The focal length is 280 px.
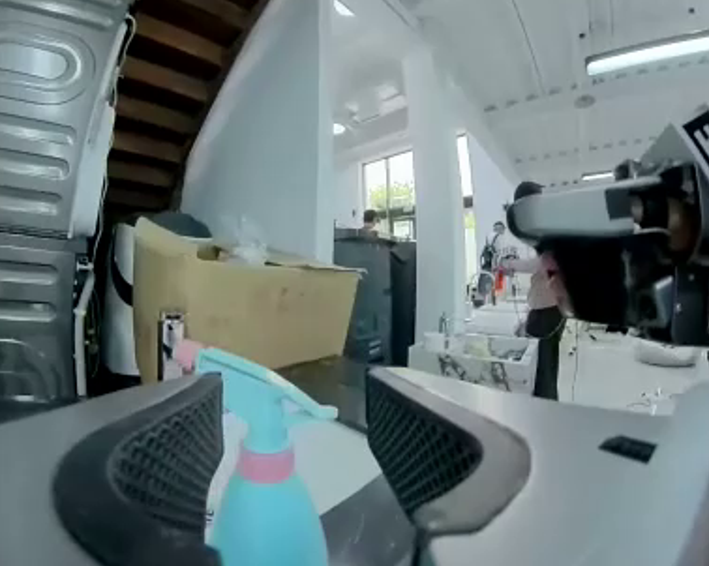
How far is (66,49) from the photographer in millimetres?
347

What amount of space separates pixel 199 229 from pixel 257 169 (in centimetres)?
44.9

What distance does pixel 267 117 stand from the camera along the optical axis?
1299 mm

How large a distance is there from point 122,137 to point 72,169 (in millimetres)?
1511

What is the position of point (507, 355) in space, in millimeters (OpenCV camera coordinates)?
(681, 328, 1242)

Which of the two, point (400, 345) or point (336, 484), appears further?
point (400, 345)

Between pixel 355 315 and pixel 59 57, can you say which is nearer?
pixel 59 57

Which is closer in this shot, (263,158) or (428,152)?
(263,158)

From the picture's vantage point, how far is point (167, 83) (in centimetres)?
123.6

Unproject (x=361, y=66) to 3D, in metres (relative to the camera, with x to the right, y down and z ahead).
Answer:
(0.152, -2.077, 2.298)

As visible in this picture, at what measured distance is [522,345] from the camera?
120.6 centimetres

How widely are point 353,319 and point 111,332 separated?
118.7 cm

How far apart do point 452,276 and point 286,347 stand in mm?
1196

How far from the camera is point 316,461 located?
365 mm

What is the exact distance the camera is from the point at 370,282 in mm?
1518

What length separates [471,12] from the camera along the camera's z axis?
1.501 meters

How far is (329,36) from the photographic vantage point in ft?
3.611

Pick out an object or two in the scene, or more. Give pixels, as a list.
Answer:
- upright spray bottle [267, 542]
